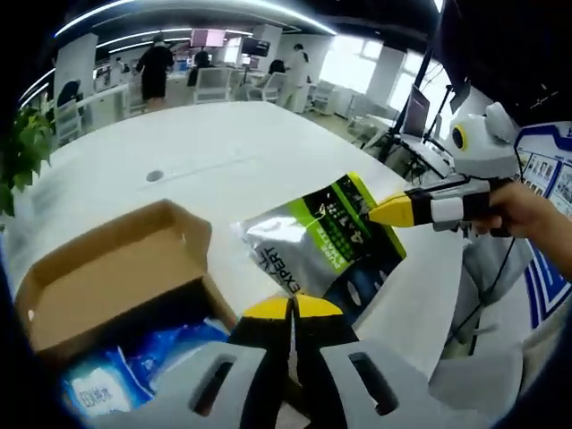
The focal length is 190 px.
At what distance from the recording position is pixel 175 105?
2044 mm

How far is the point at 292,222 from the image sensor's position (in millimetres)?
156

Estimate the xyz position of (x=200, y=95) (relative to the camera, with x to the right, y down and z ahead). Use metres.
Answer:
(-1.097, -1.499, 1.878)

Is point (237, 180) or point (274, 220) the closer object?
point (274, 220)

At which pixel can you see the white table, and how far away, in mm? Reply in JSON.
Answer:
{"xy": [233, 147], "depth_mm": 462}

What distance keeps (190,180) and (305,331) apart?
35.2 centimetres

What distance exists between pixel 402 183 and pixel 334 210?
1.713 ft

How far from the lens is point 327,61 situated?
154.02 inches

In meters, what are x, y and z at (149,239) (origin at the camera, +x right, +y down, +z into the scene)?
(-0.187, 0.035, 0.209)

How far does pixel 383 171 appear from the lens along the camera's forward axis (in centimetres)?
57.9

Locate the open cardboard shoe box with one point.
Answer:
(98, 281)

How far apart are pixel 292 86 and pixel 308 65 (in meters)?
0.563

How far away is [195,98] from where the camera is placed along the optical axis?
186.3cm

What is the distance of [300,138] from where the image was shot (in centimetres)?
60.6

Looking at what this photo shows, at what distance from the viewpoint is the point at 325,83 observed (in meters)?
3.714

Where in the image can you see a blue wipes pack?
(104, 389)

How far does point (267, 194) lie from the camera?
0.351 m

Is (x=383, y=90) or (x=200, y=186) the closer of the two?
(x=200, y=186)

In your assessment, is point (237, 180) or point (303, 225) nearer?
point (303, 225)

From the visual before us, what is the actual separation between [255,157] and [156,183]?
0.794ft
